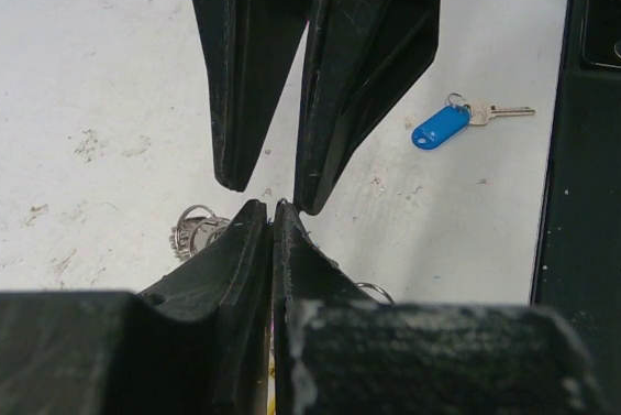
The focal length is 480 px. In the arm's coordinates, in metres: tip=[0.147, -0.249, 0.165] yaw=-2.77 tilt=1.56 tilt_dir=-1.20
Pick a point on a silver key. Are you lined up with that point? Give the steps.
Silver key: pixel (484, 111)
Where the gripper would land, going straight down: (322, 357)
Gap right in the image ~ 0.127 m
Gap up in the image ~ 0.169 m
Image right, in the arm's axes = (cos(yaw), sin(yaw)) = (cos(-2.77), sin(-2.77)) = (-0.932, -0.363)
Image up, in the arm's axes = (-sin(yaw), cos(yaw)) = (0.363, -0.932)
Move = gap right * image right + gap up * image up = 0.127 * (-0.932, -0.363) + 0.169 * (0.363, -0.932) = (-0.057, -0.204) m
Target = tip + move = (0.147, -0.249) + (-0.057, -0.204) = (0.090, -0.453) m
Distance to move = sqrt((-0.057)**2 + (-0.204)**2) = 0.212 m
Lined up (within 0.02 m)? 0.212 >= 0.02, so no
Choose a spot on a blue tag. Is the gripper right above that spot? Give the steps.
Blue tag: pixel (447, 122)
Where the gripper would land, going straight down: (322, 357)
Gap right in the image ~ 0.099 m
Gap up in the image ~ 0.160 m
Image right, in the arm's axes = (cos(yaw), sin(yaw)) = (cos(-2.77), sin(-2.77)) = (-0.932, -0.363)
Image up, in the arm's axes = (-sin(yaw), cos(yaw)) = (0.363, -0.932)
Move = gap right * image right + gap up * image up = 0.099 * (-0.932, -0.363) + 0.160 * (0.363, -0.932) = (-0.034, -0.185) m
Target = tip + move = (0.147, -0.249) + (-0.034, -0.185) = (0.113, -0.434) m
Distance to move = sqrt((-0.034)**2 + (-0.185)**2) = 0.188 m
Lined up (within 0.02 m)? 0.188 >= 0.02, so no
